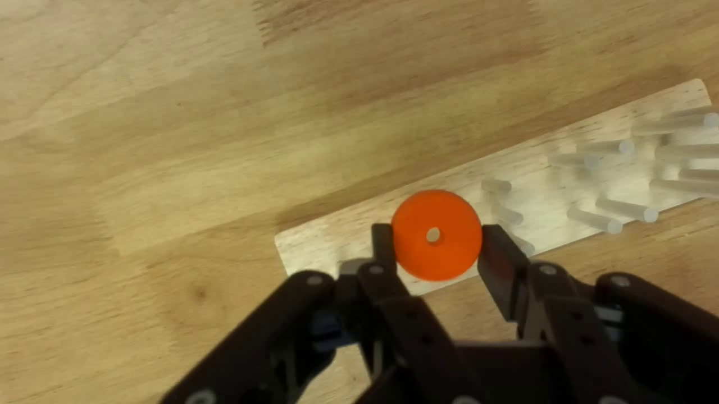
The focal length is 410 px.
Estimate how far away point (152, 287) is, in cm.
22.0
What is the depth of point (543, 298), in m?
0.105
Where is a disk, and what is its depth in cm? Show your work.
Position in the image: (436, 260)
Edge pixels: (431, 190), (443, 281)
Apparent size = √((443 − 431)² + (281 − 190)²) = 92 px
True size ≈ 3.6 cm
Depth = focal length × true size / apparent size = 410 × 3.6 / 92 = 16.0 cm
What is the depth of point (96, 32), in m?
0.208
